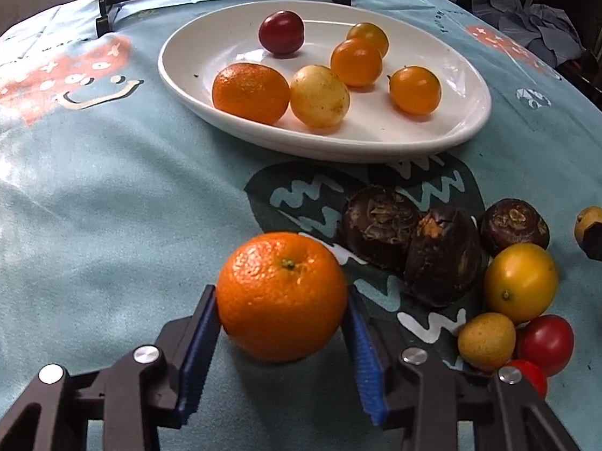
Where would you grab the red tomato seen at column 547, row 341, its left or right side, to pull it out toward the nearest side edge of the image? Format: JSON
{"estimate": "right"}
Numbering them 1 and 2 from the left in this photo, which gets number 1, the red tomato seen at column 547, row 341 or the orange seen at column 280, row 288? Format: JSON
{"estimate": "the orange"}
